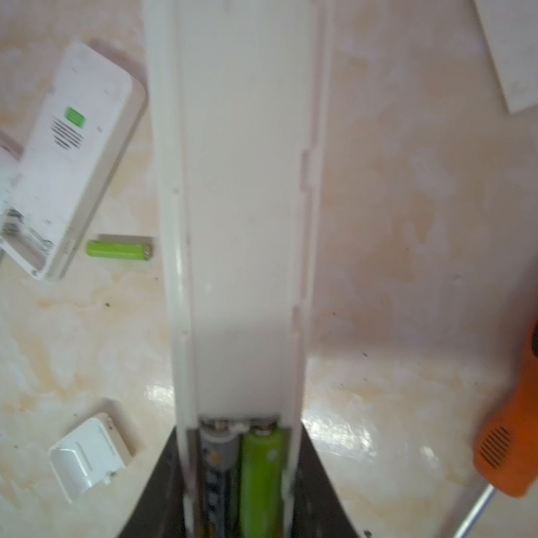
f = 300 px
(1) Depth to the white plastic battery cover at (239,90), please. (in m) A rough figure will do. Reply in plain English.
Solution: I'd say 0.05m.
